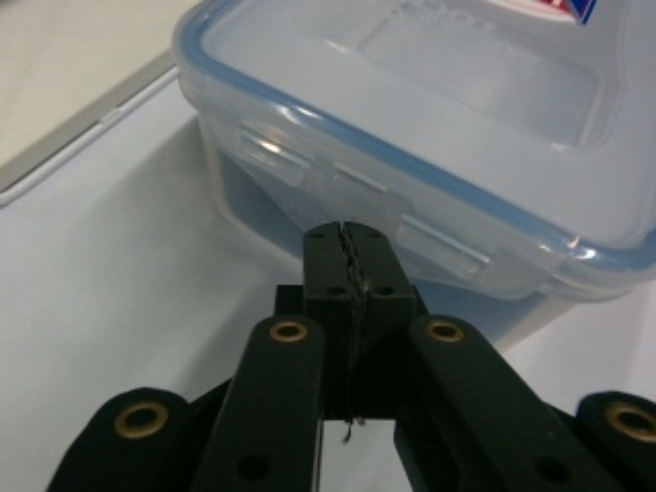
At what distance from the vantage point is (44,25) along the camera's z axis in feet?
0.615

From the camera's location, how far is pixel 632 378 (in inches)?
5.77

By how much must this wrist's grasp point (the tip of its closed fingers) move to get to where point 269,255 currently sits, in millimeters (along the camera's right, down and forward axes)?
(-23, -4, 40)

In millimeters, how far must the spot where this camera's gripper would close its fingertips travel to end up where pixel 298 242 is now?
37

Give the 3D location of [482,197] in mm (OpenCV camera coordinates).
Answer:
(29, -9, 86)

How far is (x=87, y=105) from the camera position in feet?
0.547

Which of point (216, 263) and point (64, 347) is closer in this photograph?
point (64, 347)

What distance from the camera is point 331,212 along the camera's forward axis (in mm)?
110

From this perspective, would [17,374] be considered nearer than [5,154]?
Yes

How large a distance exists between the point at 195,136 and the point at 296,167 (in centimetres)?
9.4

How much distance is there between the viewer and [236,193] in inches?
5.56

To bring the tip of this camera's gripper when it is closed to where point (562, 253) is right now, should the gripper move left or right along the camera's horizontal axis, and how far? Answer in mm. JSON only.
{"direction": "right", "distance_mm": 42}

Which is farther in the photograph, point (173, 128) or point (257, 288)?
point (173, 128)

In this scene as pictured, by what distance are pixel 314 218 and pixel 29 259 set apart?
0.329 ft

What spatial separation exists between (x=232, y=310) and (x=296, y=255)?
0.029 metres

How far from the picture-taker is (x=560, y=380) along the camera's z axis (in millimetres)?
143

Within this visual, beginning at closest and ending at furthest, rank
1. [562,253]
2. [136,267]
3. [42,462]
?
[562,253] → [42,462] → [136,267]

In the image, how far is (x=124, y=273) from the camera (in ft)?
0.472

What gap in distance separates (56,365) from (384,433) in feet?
0.319

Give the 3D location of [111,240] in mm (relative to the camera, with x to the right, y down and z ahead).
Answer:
(-75, -2, 150)

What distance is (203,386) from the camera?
128 mm

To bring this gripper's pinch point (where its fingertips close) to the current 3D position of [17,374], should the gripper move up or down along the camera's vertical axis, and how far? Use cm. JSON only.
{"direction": "down", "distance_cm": 3.0}

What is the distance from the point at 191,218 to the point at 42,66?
0.310ft

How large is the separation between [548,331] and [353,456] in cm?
7.8

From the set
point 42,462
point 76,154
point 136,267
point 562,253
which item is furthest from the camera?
point 76,154

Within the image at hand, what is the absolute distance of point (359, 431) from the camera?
0.402 feet

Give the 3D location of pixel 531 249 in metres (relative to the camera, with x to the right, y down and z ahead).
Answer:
(0.038, 0.001, 0.086)
